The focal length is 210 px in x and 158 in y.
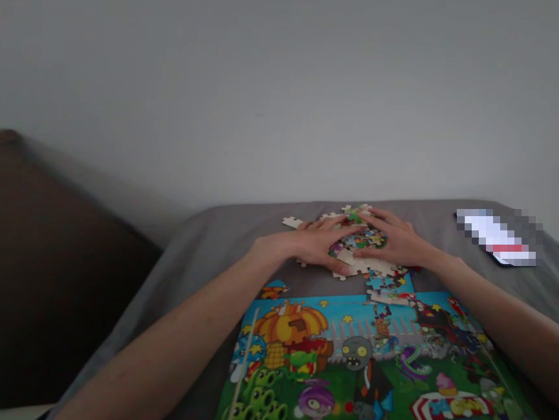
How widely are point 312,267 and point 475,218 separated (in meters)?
0.35

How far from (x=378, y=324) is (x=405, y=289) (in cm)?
7.1

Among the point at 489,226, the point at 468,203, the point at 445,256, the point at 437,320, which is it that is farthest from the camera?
the point at 468,203

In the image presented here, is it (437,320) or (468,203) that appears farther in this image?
(468,203)

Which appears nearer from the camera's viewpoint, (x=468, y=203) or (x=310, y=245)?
(x=310, y=245)

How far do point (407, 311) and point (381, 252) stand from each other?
106mm

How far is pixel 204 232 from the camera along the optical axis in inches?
16.31

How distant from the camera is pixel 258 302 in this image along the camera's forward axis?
0.959 feet

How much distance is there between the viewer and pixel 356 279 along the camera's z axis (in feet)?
0.96

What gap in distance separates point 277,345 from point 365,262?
0.17 metres

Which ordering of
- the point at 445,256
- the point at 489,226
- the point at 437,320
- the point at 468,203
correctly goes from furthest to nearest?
the point at 468,203, the point at 489,226, the point at 445,256, the point at 437,320

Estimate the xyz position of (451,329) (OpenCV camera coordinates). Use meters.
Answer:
(0.209, 0.198, 0.210)

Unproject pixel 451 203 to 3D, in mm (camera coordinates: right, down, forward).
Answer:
(402, -22, 402)

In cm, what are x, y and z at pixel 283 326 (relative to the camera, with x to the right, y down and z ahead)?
(0.7, 18.7, 26.0)

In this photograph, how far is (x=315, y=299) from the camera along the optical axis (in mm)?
281

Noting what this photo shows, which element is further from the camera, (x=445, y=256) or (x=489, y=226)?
(x=489, y=226)

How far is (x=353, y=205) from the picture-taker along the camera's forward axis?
0.42 metres

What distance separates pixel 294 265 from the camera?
326 millimetres

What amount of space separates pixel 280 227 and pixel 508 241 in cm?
42.0

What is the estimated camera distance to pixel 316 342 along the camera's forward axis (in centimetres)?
23.7

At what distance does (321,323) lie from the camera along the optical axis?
25.3 cm

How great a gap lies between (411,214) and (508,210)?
0.22m

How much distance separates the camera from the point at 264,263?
0.25 meters
